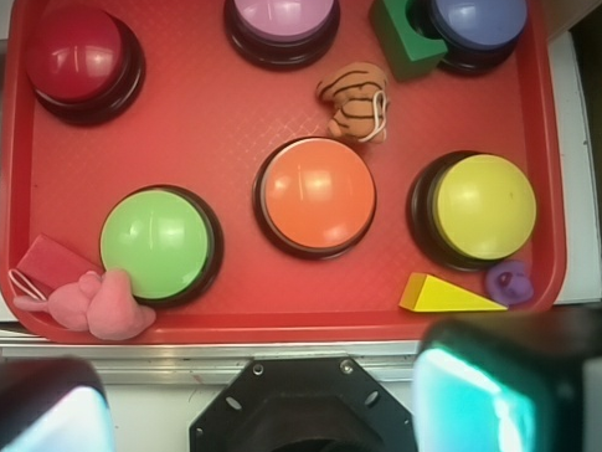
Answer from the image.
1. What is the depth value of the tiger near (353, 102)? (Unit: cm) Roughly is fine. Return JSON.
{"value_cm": 28}
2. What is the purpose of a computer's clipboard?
The clipboard temporarily stores copied or cut data so that it may be pasted elsewhere.
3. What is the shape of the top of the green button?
The top of the green button is round and domed.
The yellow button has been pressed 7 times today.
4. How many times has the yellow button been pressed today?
7 times
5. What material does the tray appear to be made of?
Plastic
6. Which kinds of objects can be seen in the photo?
Buttons, blocks, small toys and a tray
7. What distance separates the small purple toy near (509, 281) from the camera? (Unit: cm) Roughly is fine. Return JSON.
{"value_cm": 30}
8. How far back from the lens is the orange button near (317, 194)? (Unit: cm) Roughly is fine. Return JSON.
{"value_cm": 27}
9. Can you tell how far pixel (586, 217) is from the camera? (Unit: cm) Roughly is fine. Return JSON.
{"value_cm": 33}
